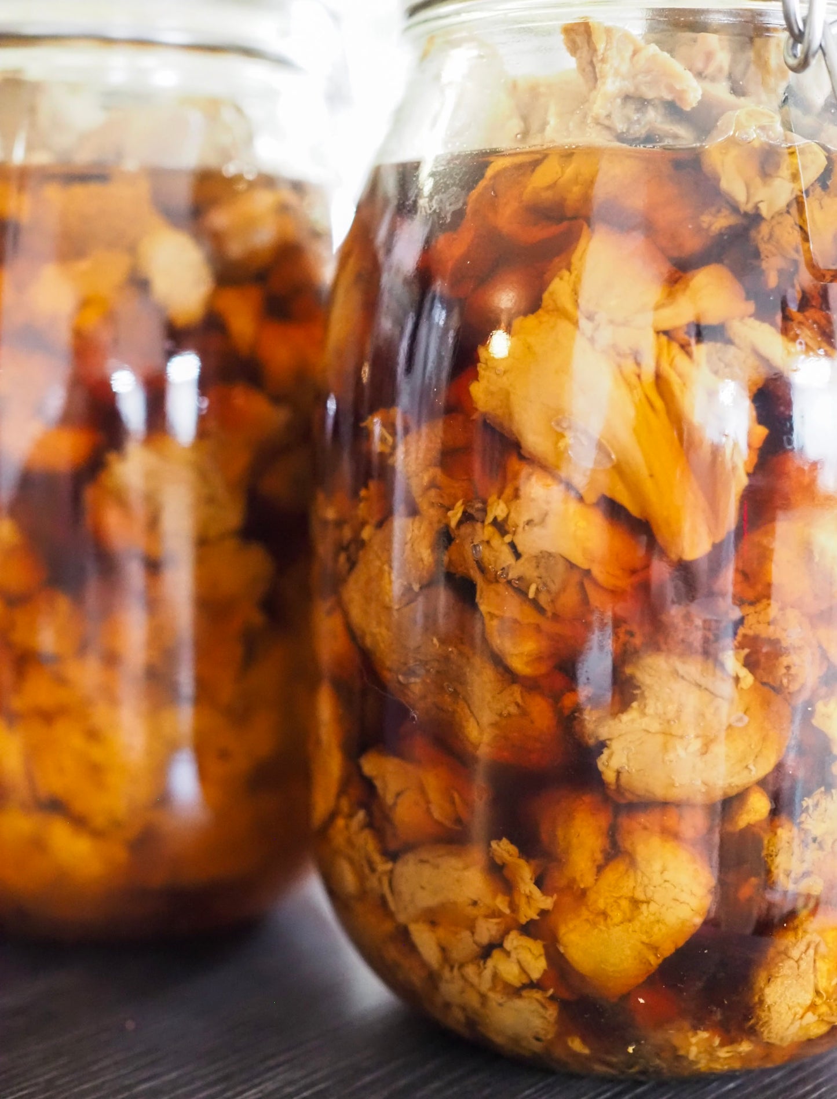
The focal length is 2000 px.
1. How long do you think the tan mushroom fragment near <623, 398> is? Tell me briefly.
About 0.047 m, I think.
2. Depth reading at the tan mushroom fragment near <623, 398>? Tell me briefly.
Roughly 0.309 m from the viewpoint.
